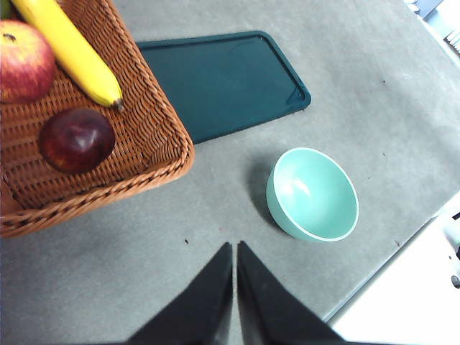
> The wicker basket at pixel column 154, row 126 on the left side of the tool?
yes
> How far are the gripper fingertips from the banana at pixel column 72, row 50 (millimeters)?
about 319mm
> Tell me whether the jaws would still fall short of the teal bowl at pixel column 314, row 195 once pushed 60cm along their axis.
no
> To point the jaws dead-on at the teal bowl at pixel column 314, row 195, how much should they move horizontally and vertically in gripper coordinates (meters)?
0.108m right; 0.116m down
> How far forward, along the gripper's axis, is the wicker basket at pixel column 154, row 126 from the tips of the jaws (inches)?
about 9.6in
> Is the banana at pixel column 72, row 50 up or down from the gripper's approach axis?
up
